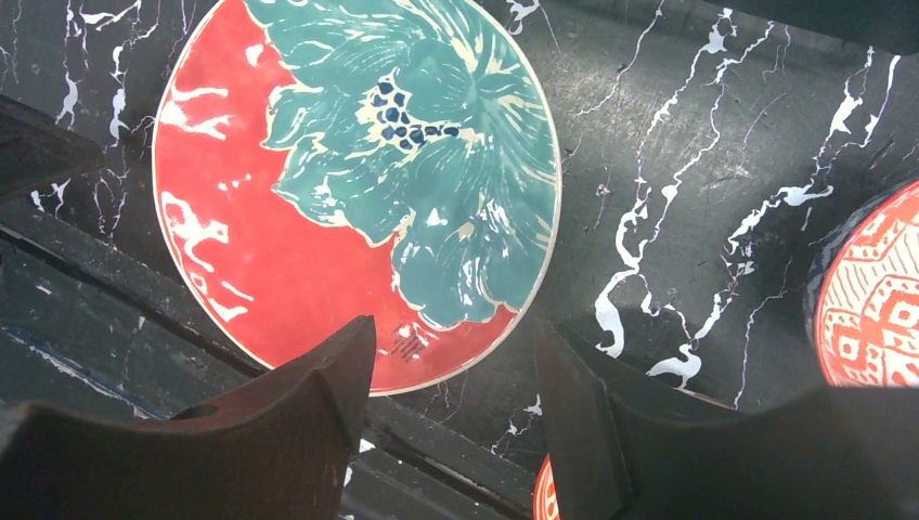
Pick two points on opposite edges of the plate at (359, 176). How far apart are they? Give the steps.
Physical size: about 21.1 cm
Edges: (155, 197), (559, 197)
Size in the image = 559 - 155 = 404 px
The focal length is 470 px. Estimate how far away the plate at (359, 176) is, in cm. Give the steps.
Depth = focal length * physical size / size in the image = 470 * 21.1 / 404 = 24.5 cm
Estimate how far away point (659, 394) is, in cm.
8.2
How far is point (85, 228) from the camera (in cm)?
30.0
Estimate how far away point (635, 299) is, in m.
0.244
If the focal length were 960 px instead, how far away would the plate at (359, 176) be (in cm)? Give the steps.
Depth = focal length * physical size / size in the image = 960 * 21.1 / 404 = 50.1 cm
